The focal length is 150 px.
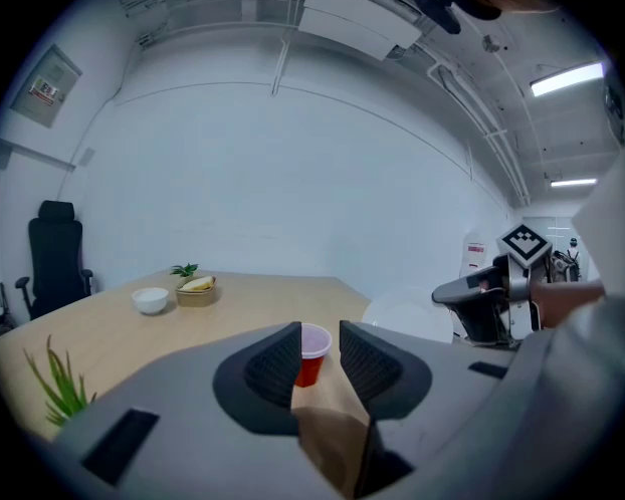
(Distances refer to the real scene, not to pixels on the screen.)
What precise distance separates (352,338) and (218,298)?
20.31 inches

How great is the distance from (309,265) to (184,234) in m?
0.80

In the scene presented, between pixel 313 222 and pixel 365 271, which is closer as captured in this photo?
pixel 313 222

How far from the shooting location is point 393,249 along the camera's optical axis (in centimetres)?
108.6

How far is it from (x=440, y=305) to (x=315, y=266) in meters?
0.79

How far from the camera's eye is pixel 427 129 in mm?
1164

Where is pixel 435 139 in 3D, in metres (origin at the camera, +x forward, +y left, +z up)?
(1.197, -1.402, 1.283)

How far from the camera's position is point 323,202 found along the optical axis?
93.9 cm

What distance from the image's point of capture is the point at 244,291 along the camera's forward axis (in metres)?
0.56

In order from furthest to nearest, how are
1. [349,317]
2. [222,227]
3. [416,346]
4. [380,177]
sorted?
1. [380,177]
2. [222,227]
3. [349,317]
4. [416,346]

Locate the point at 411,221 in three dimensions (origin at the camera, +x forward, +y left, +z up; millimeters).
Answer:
(1122, -829, 242)

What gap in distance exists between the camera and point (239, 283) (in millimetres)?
647

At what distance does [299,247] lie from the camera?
92.2 cm

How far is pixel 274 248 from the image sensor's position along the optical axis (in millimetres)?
889

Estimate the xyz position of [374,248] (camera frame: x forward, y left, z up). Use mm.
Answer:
(1043, -446, 11)

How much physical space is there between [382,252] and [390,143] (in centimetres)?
94.9

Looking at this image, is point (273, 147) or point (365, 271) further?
point (365, 271)

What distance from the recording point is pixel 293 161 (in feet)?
2.89

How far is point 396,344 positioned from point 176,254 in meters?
1.12

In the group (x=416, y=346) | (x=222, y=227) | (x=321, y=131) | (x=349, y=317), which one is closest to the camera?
(x=416, y=346)

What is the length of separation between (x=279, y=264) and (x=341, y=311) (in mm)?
530

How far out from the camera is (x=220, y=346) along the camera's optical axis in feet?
0.22

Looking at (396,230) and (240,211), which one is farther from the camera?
(396,230)
